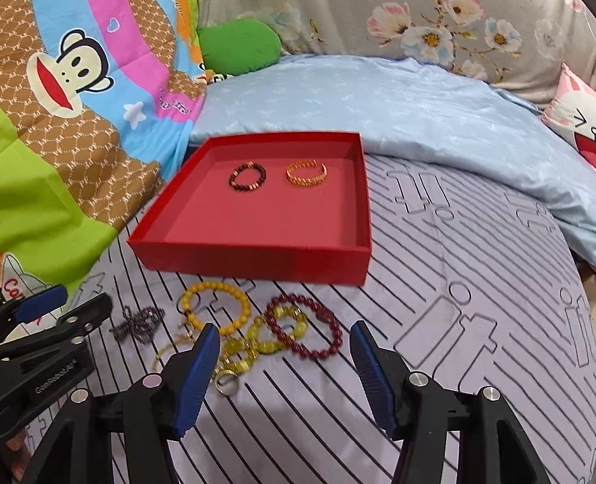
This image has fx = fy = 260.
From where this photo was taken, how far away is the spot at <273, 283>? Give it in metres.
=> 0.251 metres.
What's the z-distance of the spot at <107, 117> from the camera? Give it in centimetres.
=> 34.5 centimetres.
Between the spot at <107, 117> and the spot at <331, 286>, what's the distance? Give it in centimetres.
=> Close to 46.8 centimetres.
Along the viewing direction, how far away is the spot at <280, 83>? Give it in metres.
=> Around 0.663 metres.
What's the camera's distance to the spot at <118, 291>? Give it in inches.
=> I'd say 10.0 inches.
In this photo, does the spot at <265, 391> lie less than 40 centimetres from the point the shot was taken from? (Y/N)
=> Y
